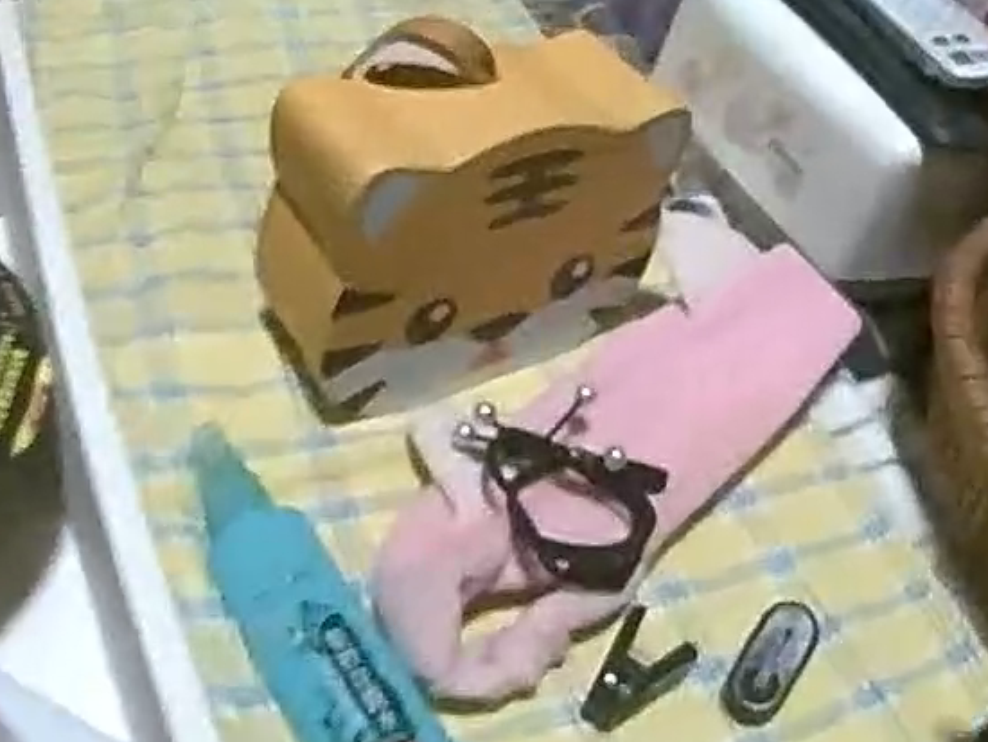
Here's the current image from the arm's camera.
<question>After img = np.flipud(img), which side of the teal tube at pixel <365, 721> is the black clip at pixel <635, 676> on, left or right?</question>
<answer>right</answer>
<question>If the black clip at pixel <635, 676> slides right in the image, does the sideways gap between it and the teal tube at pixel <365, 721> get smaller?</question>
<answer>no</answer>
